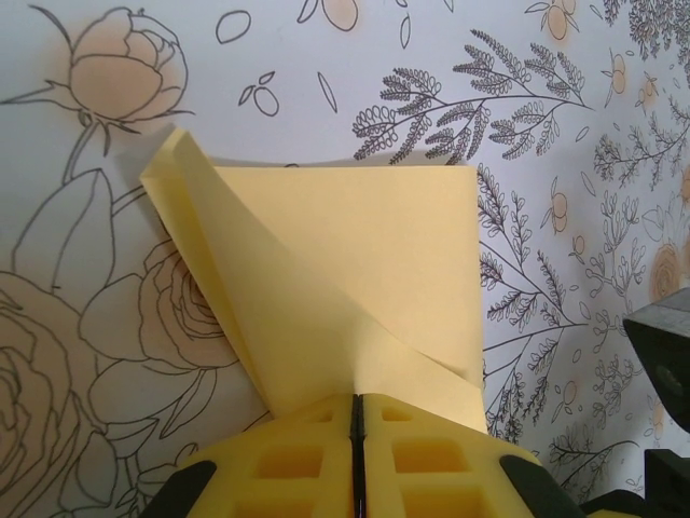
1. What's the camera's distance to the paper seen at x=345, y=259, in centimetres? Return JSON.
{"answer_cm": 9.0}
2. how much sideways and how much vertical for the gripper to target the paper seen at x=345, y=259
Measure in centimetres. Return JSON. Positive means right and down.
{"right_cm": -0.3, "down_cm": -3.2}
